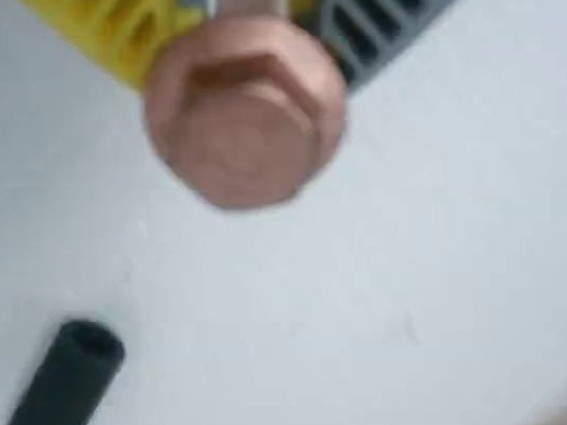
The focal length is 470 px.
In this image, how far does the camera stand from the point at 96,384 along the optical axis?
20.5cm

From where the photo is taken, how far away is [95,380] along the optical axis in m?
0.205

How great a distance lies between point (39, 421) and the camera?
199 millimetres

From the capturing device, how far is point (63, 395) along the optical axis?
20.1 cm

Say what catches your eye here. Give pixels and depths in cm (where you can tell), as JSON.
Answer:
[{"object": "black sleeve", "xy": [65, 390], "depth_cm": 20.2}, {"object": "copper bolt", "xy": [244, 116]}]
